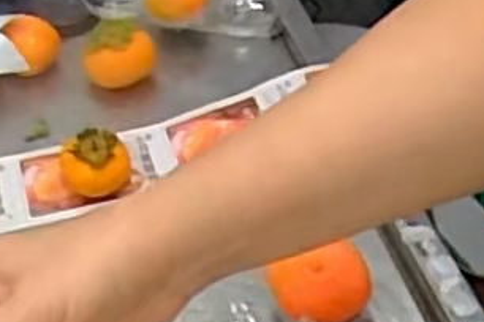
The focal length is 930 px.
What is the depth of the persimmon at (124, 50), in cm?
68.5
